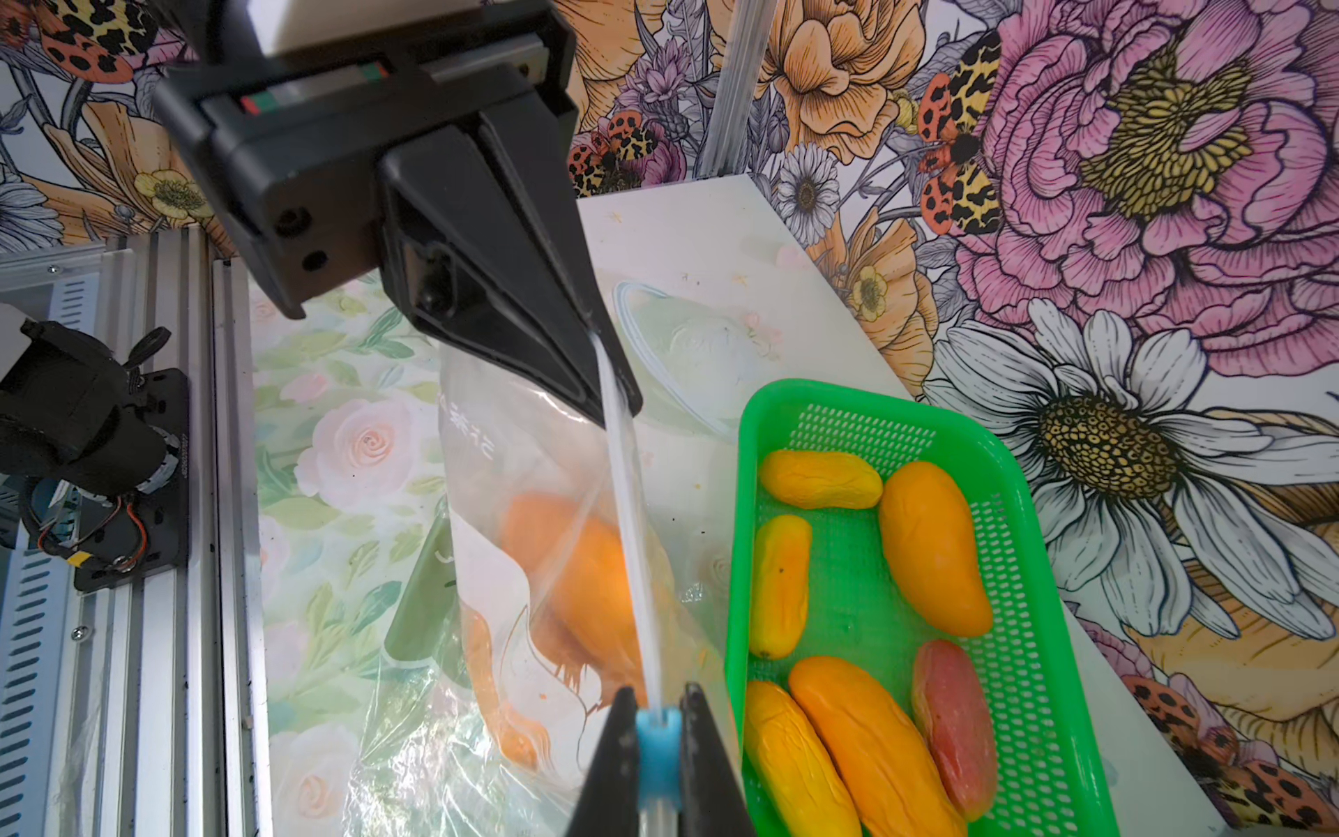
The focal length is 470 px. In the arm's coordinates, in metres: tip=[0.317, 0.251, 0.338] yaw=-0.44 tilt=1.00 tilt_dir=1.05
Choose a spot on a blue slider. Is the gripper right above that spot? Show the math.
Blue slider: at (659, 745)
Going straight down, the gripper lands at: (605, 728)
Gap right in the image ≈ -0.001 m
Gap up in the image ≈ -0.006 m
Image right, in the arm's axes = (cos(yaw), sin(yaw)) = (cos(-0.44), sin(-0.44)) = (0.905, -0.426)
Image up, in the arm's axes = (-sin(yaw), cos(yaw)) = (0.426, 0.905)
Move = gap right × image right + gap up × image up = -0.001 × (0.905, -0.426) + (-0.006) × (0.426, 0.905) = (-0.003, -0.005) m
New position = tip + move = (0.317, 0.251) + (-0.003, -0.005) = (0.314, 0.246) m
Distance to move = √((-0.003)² + (-0.005)²) = 0.006 m
Lined up (within 0.02 m)? 0.006 < 0.02, so yes
